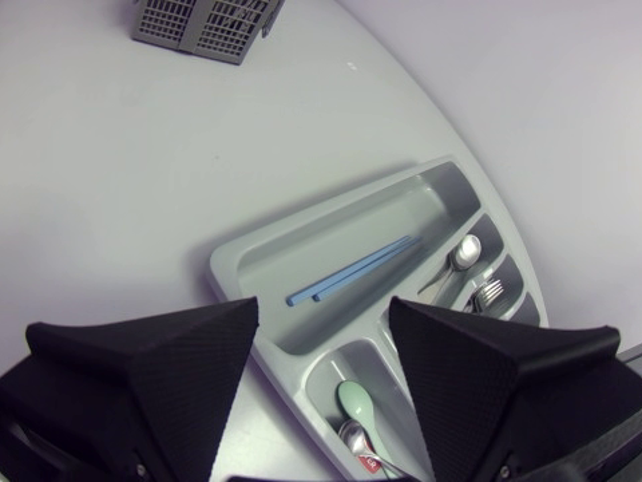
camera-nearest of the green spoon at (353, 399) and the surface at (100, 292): The surface at (100, 292)
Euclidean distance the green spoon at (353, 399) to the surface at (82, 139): 11.4 in
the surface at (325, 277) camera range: 9.8 in
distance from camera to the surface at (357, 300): 9.8 in
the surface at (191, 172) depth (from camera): 8.8 in
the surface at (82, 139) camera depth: 6.9 in
